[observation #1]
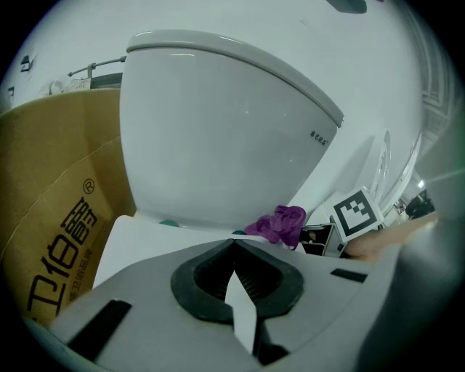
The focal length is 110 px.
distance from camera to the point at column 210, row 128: 12.7 centimetres
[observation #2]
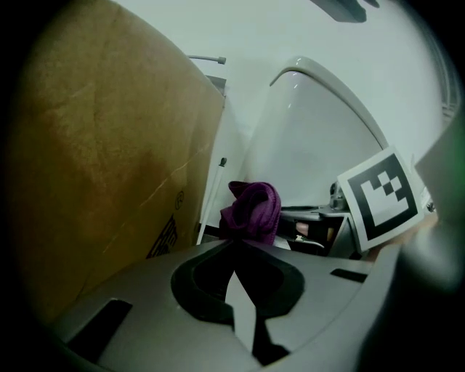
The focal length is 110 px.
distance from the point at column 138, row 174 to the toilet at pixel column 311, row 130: 19.6 centimetres
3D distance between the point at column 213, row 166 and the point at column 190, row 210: 18.0 centimetres
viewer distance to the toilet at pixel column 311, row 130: 11.9 centimetres
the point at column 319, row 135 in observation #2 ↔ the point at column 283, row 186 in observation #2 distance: 9.6 centimetres
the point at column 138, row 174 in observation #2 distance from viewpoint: 6.7 centimetres
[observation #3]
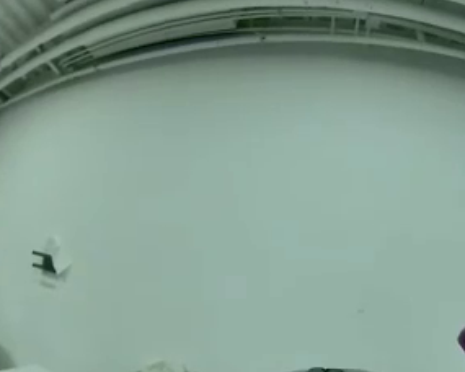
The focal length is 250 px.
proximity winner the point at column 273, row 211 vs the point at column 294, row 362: The point at column 294, row 362
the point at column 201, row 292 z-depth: 99.9 centimetres
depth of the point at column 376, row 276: 79.5 centimetres
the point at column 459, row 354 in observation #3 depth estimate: 53.6 centimetres
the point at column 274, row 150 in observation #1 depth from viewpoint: 15.3 centimetres
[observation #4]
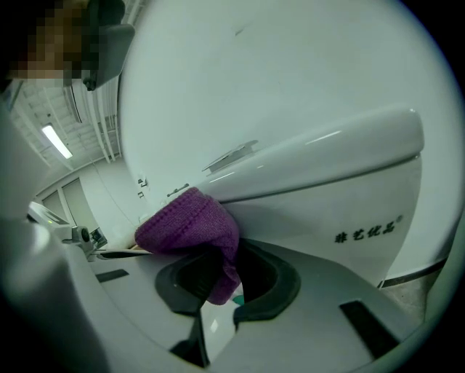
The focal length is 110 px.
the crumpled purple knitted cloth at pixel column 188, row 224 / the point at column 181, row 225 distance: 0.6 centimetres
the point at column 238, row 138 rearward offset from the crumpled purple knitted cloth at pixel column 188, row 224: 21.1 centimetres
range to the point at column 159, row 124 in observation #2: 6.9 centimetres
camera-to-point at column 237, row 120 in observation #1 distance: 12.4 centimetres
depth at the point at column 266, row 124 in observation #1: 12.9 centimetres
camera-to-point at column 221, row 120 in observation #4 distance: 29.6 centimetres
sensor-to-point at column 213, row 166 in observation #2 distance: 37.9 centimetres
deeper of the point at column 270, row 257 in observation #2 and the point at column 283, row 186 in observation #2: The point at column 283, row 186 in observation #2
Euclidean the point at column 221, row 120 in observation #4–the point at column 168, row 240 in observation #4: 32.2 centimetres
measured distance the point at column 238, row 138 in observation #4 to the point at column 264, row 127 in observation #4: 8.0 centimetres
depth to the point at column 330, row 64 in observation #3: 128.1 centimetres
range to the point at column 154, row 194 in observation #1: 18.2 centimetres
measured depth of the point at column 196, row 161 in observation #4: 43.7 centimetres
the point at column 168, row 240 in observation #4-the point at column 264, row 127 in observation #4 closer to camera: The point at column 168, row 240 in observation #4
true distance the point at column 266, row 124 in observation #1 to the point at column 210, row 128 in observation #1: 7.2 centimetres
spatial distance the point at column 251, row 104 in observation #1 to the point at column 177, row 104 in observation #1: 8.7 centimetres
